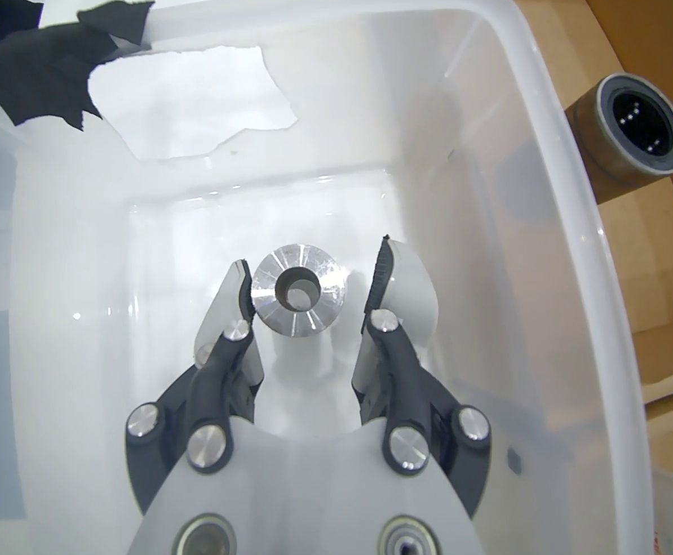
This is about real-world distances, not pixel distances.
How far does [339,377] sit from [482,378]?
0.072 metres

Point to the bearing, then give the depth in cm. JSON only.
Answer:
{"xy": [268, 307], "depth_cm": 10.2}

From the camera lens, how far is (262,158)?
0.141 meters

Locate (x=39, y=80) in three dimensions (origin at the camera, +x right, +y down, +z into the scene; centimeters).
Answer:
(-10.1, -6.6, 7.2)

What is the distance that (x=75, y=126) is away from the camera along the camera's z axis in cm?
9.1

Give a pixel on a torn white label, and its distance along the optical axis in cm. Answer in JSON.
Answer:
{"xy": [188, 105], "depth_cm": 16.8}

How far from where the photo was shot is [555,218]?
7.3 centimetres

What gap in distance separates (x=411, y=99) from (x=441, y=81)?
15mm

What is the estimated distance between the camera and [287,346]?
0.155 meters

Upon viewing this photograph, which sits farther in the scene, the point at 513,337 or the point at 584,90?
the point at 584,90

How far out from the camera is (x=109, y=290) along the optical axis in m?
0.145

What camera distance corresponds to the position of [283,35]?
78 millimetres

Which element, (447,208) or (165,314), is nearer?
(447,208)

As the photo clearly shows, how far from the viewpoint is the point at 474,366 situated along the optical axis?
12.5cm

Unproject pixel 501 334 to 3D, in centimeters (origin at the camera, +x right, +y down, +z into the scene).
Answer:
(6.2, 2.1, 10.4)

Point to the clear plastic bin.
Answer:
[531,159]

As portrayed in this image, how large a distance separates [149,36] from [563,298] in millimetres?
143

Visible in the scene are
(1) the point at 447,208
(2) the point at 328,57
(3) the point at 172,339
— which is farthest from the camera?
(3) the point at 172,339

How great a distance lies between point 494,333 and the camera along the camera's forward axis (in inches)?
4.24

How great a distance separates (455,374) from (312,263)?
0.321 feet
